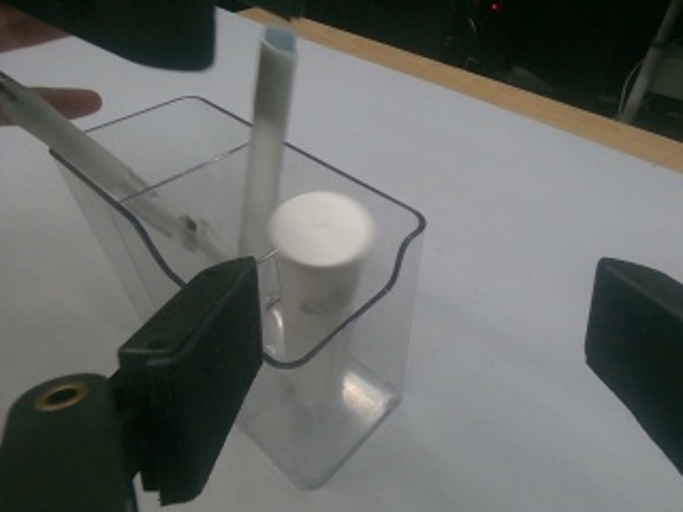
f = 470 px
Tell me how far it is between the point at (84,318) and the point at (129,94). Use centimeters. About 27.1 centimeters, straight-line.
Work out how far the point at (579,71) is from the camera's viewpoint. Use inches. I'd say 67.9 inches.
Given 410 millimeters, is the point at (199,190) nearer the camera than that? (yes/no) Yes
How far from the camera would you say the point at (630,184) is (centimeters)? That's 32.9 centimeters.
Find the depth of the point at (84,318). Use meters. That's 0.244 meters.
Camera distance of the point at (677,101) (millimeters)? Depth: 1732 millimeters.
